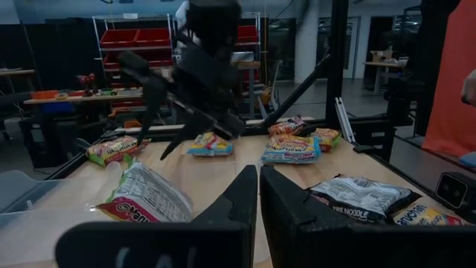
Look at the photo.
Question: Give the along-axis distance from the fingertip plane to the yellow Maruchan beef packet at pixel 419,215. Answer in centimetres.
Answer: 18

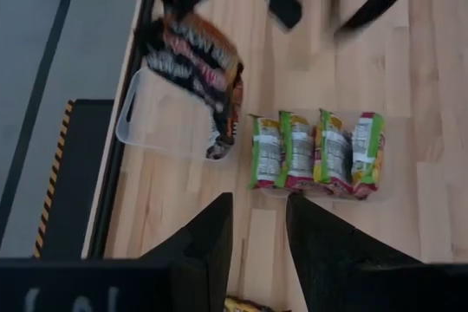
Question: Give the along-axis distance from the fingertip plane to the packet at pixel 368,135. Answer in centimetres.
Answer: 27

